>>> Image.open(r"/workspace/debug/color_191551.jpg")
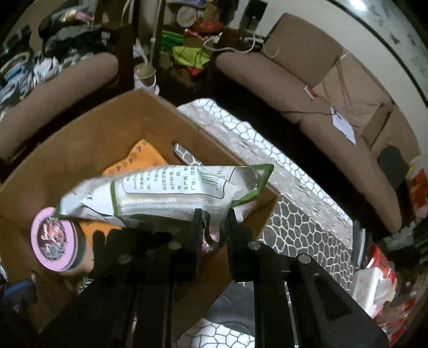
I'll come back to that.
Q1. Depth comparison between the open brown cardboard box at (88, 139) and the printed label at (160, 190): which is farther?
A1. The open brown cardboard box

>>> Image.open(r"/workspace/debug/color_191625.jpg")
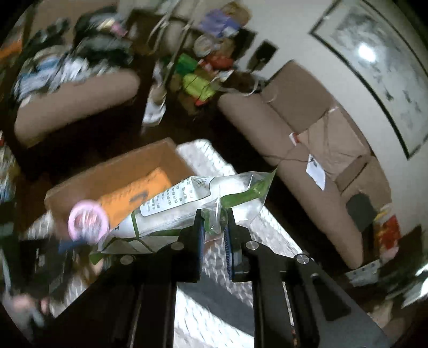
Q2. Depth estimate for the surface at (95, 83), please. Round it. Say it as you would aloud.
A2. Fifty-six centimetres

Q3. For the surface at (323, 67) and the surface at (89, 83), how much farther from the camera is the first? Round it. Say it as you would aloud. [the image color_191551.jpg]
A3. Thirty-five centimetres

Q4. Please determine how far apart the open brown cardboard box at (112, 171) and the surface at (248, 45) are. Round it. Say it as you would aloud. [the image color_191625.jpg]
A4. One hundred seventy-five centimetres

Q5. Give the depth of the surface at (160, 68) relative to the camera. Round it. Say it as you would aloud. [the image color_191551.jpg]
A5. One hundred twenty-three centimetres

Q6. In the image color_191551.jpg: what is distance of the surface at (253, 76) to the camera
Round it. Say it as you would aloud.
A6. Seventy-eight centimetres

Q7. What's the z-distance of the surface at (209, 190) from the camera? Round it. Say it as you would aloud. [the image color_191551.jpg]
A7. Eleven centimetres

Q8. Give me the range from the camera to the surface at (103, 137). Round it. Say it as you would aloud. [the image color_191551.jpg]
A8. Twenty-two centimetres

